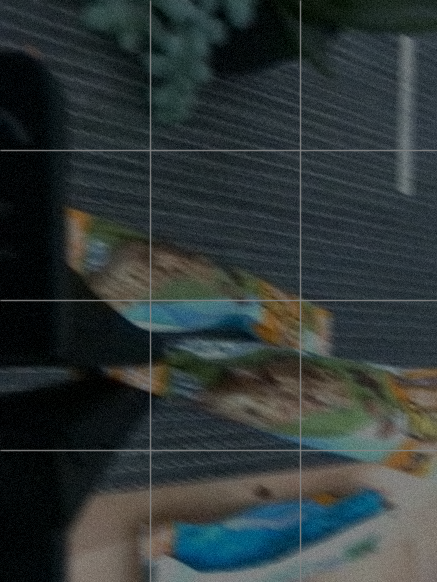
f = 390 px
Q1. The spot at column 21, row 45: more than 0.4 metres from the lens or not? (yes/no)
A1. no

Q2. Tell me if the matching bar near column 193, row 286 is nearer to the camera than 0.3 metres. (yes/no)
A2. yes

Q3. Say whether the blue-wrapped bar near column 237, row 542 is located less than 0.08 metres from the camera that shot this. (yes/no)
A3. no

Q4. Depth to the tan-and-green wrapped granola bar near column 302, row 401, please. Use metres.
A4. 0.105

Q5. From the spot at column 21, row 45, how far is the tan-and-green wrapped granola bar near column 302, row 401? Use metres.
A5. 0.171

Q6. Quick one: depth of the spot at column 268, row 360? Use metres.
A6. 0.110

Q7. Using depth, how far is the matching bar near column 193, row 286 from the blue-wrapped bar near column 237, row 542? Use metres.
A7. 0.112

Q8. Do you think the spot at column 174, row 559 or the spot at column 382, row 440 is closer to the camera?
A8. spot at column 382, row 440

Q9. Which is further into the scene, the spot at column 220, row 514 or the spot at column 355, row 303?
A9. spot at column 355, row 303

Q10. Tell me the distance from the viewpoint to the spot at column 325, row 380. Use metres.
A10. 0.111

